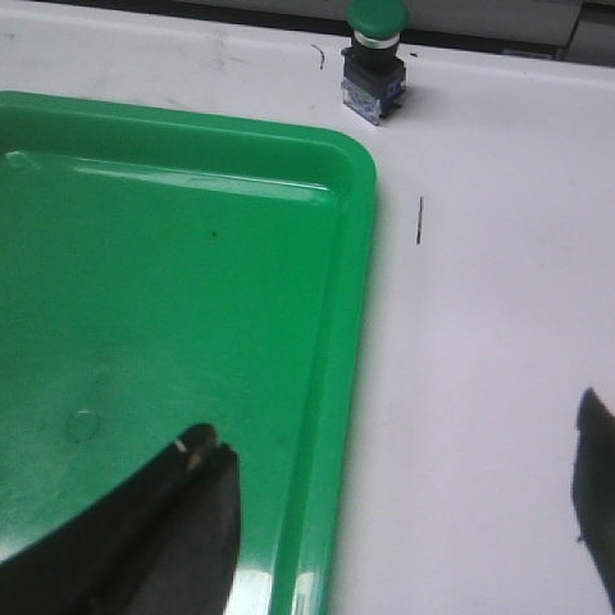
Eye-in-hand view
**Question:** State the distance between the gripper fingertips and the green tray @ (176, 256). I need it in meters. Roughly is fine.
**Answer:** ~0.29 m.

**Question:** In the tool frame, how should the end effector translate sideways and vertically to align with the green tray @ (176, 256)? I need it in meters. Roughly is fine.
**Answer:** 0.13 m to the left / 0.04 m down.

